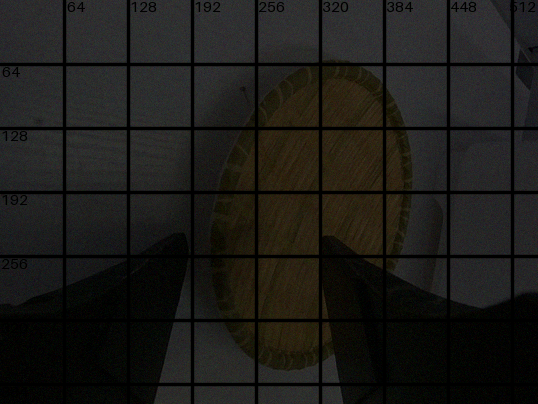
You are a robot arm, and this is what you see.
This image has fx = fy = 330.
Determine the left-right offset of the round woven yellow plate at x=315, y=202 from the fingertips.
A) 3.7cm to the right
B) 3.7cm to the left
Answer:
A)
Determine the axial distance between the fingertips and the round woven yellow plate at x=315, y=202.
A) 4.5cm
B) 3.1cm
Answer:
A)
